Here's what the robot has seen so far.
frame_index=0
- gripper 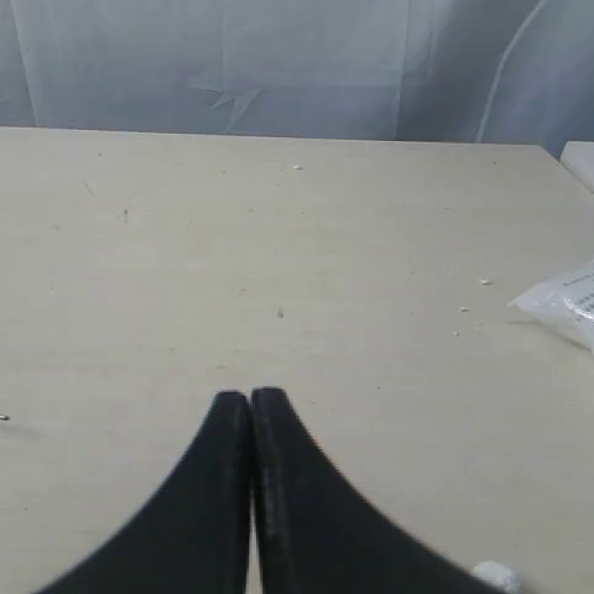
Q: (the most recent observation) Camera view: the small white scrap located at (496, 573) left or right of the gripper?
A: right
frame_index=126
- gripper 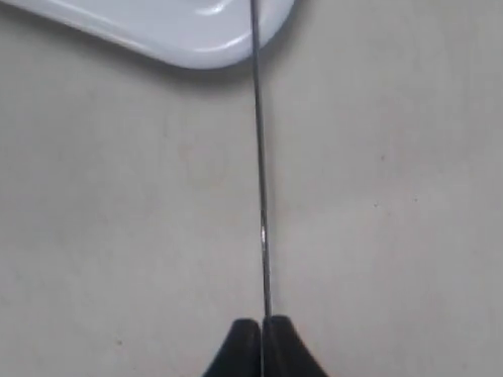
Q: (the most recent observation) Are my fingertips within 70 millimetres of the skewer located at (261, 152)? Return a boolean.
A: False
